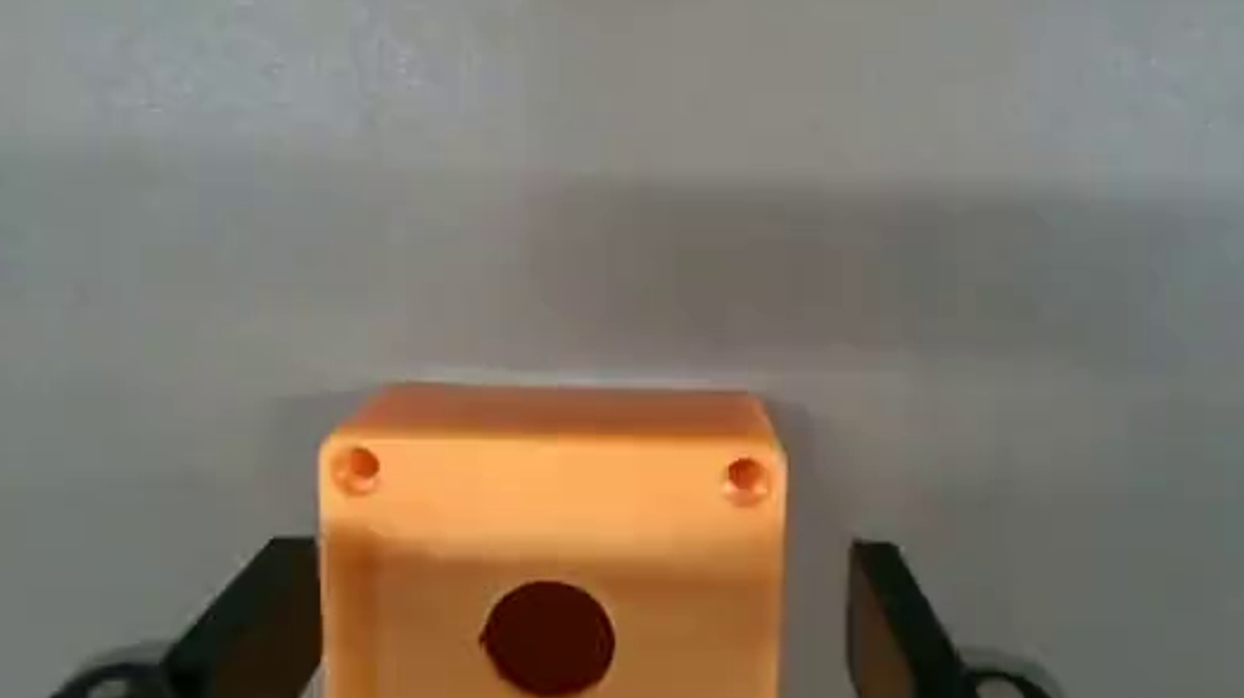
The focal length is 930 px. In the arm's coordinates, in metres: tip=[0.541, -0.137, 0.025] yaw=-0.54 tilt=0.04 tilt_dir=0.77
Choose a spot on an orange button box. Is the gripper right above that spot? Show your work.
Orange button box: at (551, 597)
Going straight down, the gripper lands at: (589, 556)
Gap right in the image ≈ -0.006 m
Gap up in the image ≈ -0.006 m
Image right, in the arm's axes = (cos(yaw), sin(yaw)) = (cos(-0.54), sin(-0.54)) = (0.858, -0.514)
Image up, in the arm's axes = (-sin(yaw), cos(yaw)) = (0.514, 0.858)
Move = gap right × image right + gap up × image up = -0.006 × (0.858, -0.514) + (-0.006) × (0.514, 0.858) = (-0.008, -0.002) m
Target = tip + move = (0.541, -0.137) + (-0.008, -0.002) = (0.533, -0.139) m
Length of the move = √((-0.008)² + (-0.002)²) = 0.008 m
Lined up (within 0.02 m)? 0.008 < 0.02, so yes
